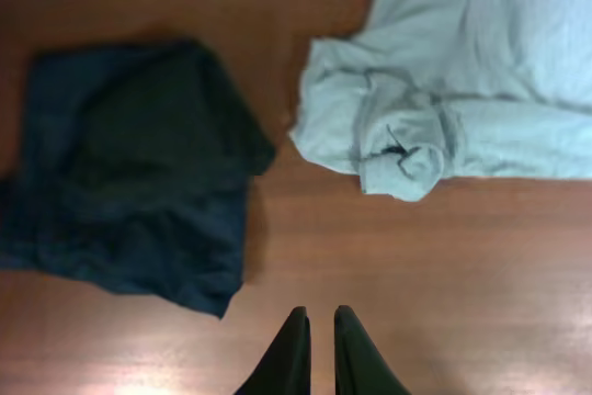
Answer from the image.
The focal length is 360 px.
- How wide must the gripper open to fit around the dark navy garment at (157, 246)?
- ~29.0 centimeters
